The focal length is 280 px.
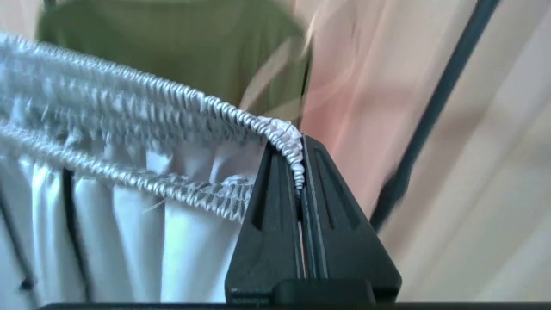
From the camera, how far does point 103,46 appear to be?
0.411 m

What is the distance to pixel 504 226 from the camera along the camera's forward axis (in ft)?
2.013

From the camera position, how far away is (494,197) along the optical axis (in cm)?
59.2

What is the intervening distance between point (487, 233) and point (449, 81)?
1.680 feet

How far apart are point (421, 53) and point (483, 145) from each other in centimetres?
22.4

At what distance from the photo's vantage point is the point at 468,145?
0.561 m

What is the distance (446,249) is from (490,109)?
36.1 cm

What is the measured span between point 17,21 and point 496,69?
1.084 metres

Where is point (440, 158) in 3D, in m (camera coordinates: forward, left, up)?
(0.592, -0.355, -0.011)

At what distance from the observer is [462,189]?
60.6 centimetres

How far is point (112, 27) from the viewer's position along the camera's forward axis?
1.329 ft

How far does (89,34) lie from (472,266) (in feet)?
3.034

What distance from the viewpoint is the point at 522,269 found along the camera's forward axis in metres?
0.651

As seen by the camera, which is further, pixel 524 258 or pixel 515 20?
pixel 524 258

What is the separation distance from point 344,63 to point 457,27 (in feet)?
0.642

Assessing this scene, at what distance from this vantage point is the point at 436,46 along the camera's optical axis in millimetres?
500

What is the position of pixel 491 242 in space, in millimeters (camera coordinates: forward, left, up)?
(641, -505, -205)

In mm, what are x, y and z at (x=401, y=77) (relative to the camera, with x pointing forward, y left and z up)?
(542, -249, 149)

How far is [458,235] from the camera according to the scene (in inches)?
25.98

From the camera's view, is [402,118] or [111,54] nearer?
[111,54]

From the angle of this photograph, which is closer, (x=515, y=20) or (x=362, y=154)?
(x=515, y=20)
